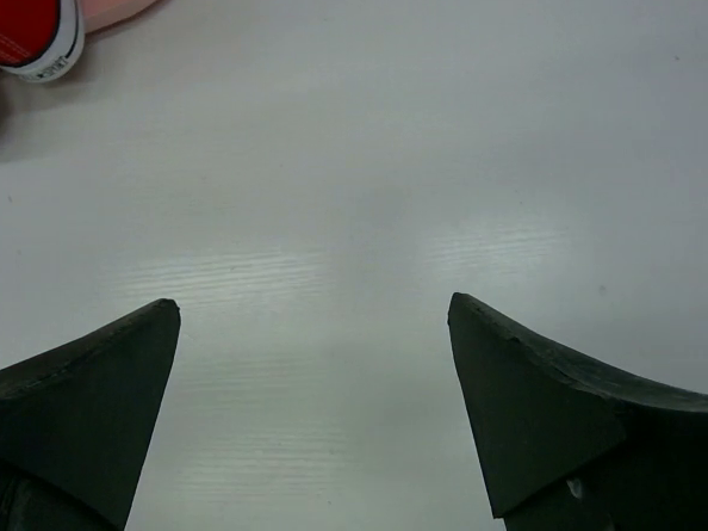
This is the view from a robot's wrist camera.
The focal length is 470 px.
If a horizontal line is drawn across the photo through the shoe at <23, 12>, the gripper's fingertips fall below it.
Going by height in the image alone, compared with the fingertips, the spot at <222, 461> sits lower.
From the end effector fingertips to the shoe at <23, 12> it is 28.6 cm.
